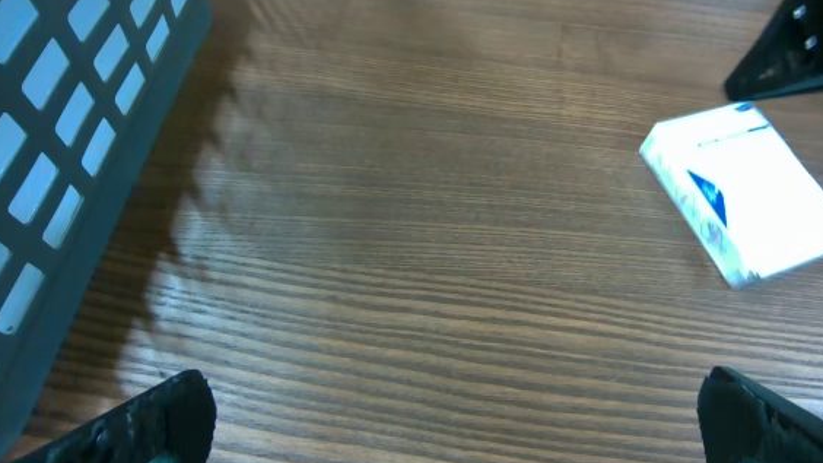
Prompt: Which direction and how far sideways to align the fingertips with the white box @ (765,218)? (Unit: m)
Response: 0.175 metres to the right

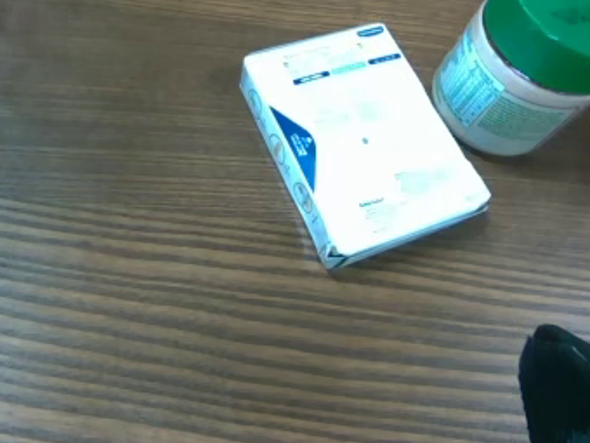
Prompt: Which direction and how far sideways to align the fingertips with the white box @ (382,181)? (Unit: m)
Response: 0.066 metres to the right

